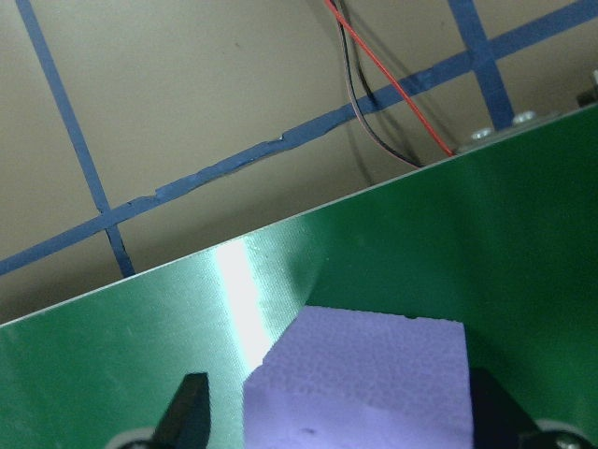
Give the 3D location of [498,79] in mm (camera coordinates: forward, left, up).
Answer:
(205, -93, 69)

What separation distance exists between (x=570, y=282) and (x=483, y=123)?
9.4 centimetres

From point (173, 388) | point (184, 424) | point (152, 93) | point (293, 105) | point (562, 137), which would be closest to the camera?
point (184, 424)

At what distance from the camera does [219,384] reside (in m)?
0.193

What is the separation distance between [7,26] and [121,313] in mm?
220

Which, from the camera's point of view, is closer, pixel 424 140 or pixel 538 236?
pixel 538 236

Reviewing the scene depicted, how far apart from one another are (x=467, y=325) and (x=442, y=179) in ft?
0.179

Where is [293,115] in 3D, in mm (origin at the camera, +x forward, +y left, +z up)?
(236, 5, 59)

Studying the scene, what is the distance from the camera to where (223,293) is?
0.612ft

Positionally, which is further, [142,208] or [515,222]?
[142,208]

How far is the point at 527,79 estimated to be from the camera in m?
0.202

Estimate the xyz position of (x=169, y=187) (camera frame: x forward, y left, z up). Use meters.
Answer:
(0.265, 0.082, 0.022)

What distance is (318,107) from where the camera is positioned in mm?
232

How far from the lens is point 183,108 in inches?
10.03

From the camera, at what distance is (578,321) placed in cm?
14.8

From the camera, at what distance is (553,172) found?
144 mm

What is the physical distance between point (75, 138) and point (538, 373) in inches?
11.25

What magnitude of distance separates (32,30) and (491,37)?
0.277 m

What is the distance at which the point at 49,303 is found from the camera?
0.308m

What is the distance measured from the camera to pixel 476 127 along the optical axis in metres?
0.211

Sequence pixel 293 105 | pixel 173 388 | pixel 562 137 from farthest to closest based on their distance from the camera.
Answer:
pixel 293 105 > pixel 173 388 > pixel 562 137
